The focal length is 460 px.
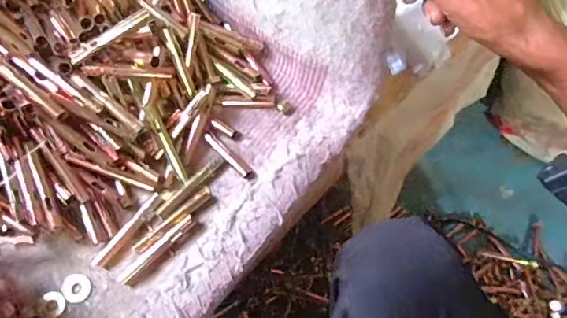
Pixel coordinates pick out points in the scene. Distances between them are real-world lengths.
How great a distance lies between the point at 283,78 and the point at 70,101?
213 millimetres

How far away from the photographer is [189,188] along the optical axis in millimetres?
455

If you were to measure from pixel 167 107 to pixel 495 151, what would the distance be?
835 millimetres

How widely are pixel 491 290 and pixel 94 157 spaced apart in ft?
2.47

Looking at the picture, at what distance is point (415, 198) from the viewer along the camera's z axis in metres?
0.99

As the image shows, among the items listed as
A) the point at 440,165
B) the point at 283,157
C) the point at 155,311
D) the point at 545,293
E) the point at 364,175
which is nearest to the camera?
the point at 155,311

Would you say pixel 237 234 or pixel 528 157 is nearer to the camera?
pixel 237 234

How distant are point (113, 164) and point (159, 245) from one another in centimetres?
9.0

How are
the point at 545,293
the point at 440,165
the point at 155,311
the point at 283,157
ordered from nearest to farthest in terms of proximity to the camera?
the point at 155,311 → the point at 283,157 → the point at 545,293 → the point at 440,165

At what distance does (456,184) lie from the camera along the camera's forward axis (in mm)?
1027

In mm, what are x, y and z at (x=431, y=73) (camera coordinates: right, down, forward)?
(180, -104, 558)

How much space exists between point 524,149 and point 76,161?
94.3 cm

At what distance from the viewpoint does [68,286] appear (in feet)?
1.40

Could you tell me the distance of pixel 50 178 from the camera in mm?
430

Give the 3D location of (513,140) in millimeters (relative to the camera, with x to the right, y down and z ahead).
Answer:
(518, -42, 1036)

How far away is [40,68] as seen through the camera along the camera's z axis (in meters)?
0.43

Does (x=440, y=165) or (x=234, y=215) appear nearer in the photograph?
(x=234, y=215)

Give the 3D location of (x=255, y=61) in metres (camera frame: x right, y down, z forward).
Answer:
(-0.030, -0.106, 0.500)

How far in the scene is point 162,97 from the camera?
0.46 metres

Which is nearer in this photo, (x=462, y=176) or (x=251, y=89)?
(x=251, y=89)

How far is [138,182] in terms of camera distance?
17.57 inches

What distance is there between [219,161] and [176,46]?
0.398ft

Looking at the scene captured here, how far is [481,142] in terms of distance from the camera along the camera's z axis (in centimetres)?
104.6
